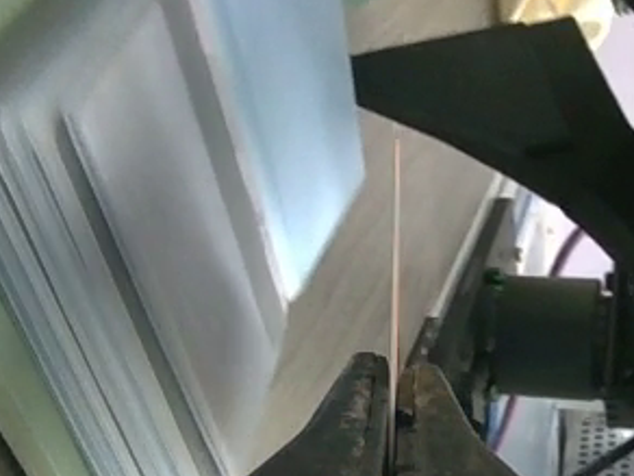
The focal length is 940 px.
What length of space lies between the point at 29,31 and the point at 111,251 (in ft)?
0.12

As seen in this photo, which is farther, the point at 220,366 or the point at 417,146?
the point at 417,146

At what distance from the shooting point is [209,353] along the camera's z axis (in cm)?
18.4

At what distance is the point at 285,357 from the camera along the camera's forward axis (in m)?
0.26

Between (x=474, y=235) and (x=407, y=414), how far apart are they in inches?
15.66

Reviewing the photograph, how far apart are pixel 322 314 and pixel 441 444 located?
191mm

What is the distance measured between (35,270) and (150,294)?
0.072ft

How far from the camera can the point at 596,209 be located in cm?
24.5

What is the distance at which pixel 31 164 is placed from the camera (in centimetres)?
14.1

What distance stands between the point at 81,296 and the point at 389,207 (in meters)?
0.21

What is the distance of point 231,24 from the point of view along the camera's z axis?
0.19m

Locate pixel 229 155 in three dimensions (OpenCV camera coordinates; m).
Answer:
(-0.017, -0.016, 0.189)

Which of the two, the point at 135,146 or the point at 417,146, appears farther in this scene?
the point at 417,146

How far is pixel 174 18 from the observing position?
0.556 feet

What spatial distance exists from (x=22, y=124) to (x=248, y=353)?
79 mm

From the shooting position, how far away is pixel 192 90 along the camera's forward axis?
6.87 inches

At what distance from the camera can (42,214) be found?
14.5cm

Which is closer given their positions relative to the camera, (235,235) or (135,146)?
(135,146)

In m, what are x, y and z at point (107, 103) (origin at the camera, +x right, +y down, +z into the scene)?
(-0.032, -0.020, 0.147)

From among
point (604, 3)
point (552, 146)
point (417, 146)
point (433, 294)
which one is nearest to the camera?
point (552, 146)

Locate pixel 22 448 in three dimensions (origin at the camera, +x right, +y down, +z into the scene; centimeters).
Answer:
(-4.8, 3.5, 15.9)

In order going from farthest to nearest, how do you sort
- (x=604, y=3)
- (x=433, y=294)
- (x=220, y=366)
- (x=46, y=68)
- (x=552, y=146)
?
(x=604, y=3), (x=433, y=294), (x=552, y=146), (x=220, y=366), (x=46, y=68)

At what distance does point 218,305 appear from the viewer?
0.612 feet
